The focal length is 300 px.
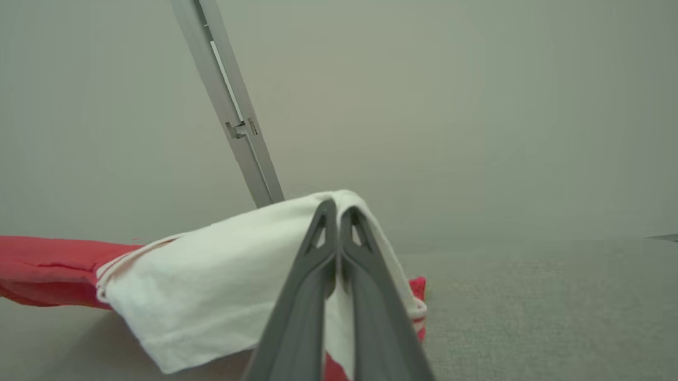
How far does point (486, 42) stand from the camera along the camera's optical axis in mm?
505

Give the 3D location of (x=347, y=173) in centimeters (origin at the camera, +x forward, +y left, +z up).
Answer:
(64.0, -1.9, 3.5)

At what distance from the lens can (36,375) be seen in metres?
0.304

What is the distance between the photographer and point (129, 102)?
0.612 meters

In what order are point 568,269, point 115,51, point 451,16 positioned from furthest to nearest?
point 115,51 → point 451,16 → point 568,269

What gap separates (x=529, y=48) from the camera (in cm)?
50.3

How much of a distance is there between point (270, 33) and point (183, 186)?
39.9 centimetres

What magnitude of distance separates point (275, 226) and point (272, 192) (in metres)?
0.571

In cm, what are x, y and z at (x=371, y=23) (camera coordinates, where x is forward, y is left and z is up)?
(50.6, -5.6, 28.2)

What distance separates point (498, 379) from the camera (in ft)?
0.767

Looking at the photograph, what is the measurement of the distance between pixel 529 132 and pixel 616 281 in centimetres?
34.4

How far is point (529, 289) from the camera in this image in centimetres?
30.5

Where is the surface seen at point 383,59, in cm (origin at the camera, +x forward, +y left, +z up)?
(53.1, -7.9, 23.0)

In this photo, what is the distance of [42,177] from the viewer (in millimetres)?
713

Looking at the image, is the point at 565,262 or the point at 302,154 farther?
the point at 302,154

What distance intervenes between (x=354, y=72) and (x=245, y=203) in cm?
38.1

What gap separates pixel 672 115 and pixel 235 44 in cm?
79.7

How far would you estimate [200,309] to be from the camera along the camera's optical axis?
0.419ft

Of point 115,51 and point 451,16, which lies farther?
point 115,51

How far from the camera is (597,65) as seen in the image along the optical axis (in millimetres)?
505

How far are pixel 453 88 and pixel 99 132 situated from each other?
746 millimetres

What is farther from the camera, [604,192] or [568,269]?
[604,192]

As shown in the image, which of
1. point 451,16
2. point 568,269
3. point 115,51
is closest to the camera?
point 568,269
